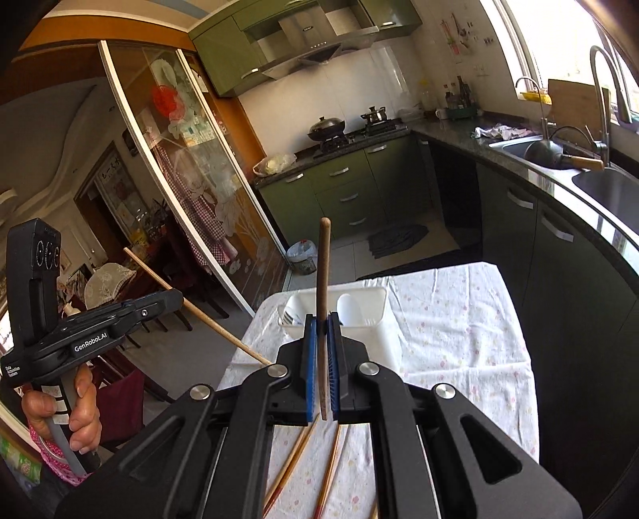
please estimate depth for the spot at (281, 262)
Use metres. Reply in plain English.
That's 2.01 m.
What is the depth value of the spot at (277, 117) (metres)? Reply in plain English.
Roughly 1.97 m.
What's the camera depth reading for the spot at (413, 191) (metres)? Reply in plain English.
1.77 m from the camera.
Okay, how far behind the spot at (478, 281) does the spot at (407, 99) sit (metres)? Reply in plain English.
1.35 m.
Depth reading at the spot at (459, 101) (metres)? Reply in plain English.
Close to 1.22 m.
